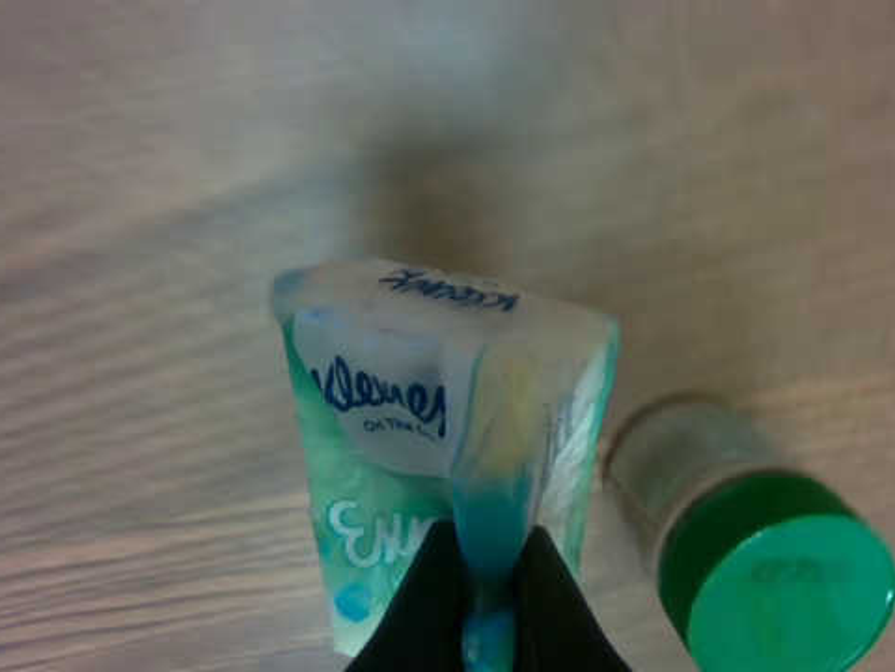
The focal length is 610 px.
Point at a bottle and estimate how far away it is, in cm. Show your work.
Position in the image: (771, 570)
Edge pixels: (670, 618), (806, 474)
Span in the image = sqrt((806 - 670)**2 + (618 - 474)**2) = 198 px
Actual span ~ 5.8 cm
Distance = focal length * actual span / span in the image = 610 * 5.8 / 198 = 17.9 cm
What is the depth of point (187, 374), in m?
0.21
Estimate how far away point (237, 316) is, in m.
0.21
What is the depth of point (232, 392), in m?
0.22
